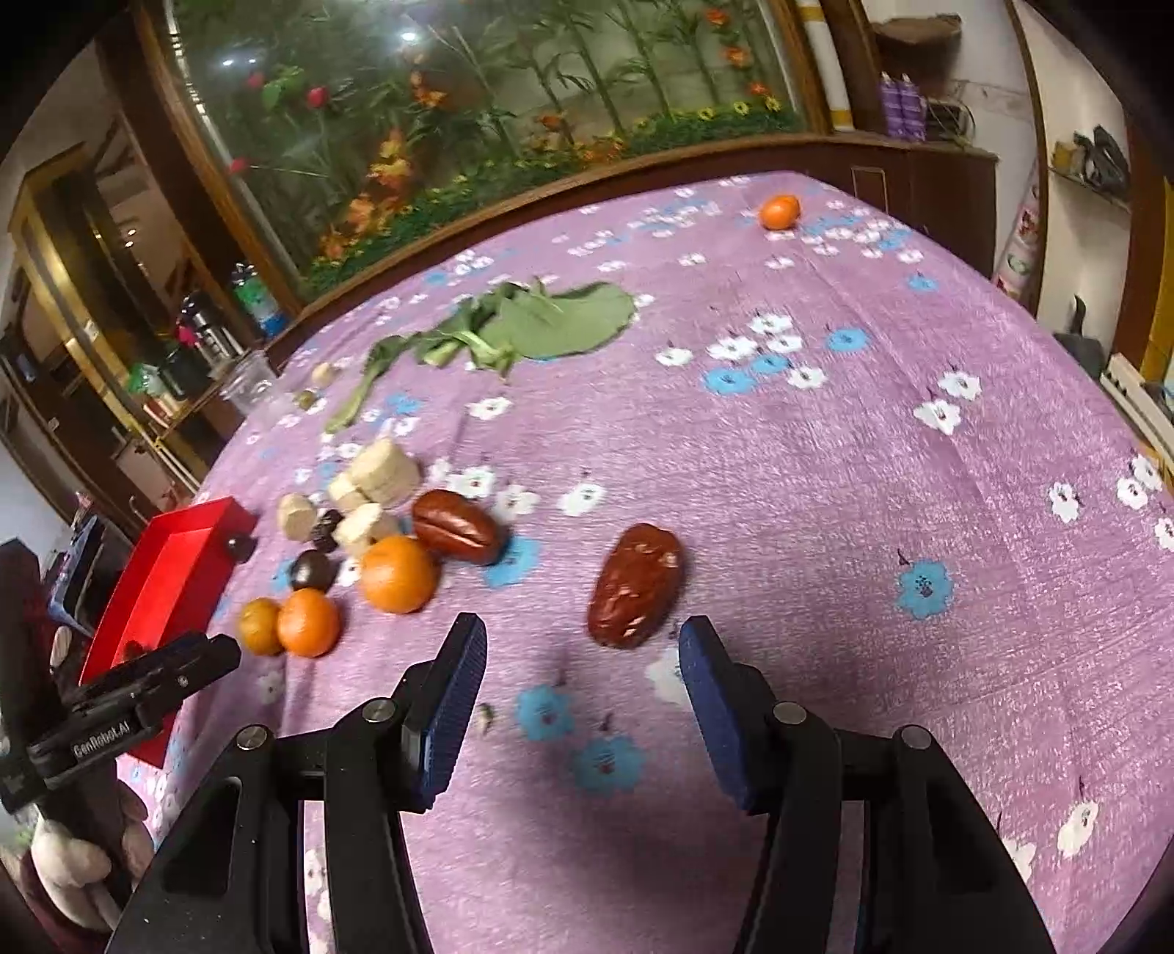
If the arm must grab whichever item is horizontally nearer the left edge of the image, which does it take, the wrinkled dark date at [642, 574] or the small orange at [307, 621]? the small orange
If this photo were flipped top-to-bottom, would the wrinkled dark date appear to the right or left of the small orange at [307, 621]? right
